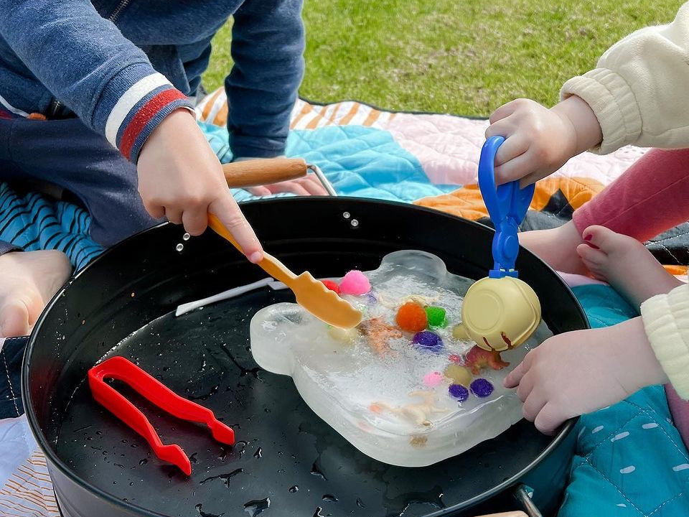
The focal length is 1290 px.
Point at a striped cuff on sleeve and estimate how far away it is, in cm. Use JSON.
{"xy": [143, 113], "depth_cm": 94.5}
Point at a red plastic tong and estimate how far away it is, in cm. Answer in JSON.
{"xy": [154, 398], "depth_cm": 95.2}
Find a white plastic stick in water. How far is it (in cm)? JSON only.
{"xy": [229, 295], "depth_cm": 108.6}
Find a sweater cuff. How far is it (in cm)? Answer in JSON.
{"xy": [686, 345], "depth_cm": 83.7}
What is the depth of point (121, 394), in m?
0.959
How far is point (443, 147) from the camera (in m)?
1.395
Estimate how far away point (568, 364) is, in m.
0.869
